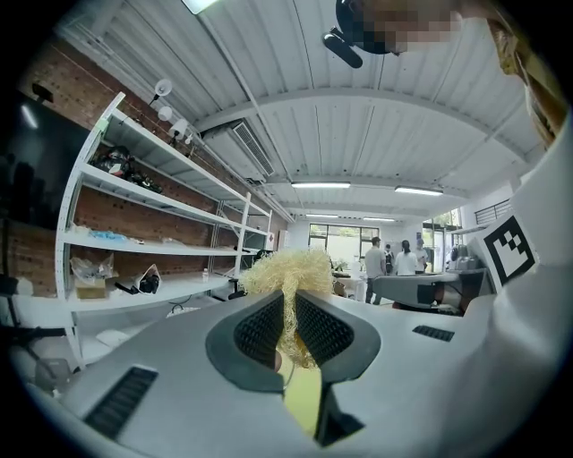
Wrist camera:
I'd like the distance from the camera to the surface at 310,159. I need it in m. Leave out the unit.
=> 2.52
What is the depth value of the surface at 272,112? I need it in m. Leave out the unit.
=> 1.54
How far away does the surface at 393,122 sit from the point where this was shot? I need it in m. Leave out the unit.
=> 1.30
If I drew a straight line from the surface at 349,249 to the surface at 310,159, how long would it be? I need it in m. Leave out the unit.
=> 4.54
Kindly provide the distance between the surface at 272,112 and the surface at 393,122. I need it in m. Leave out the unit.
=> 1.69
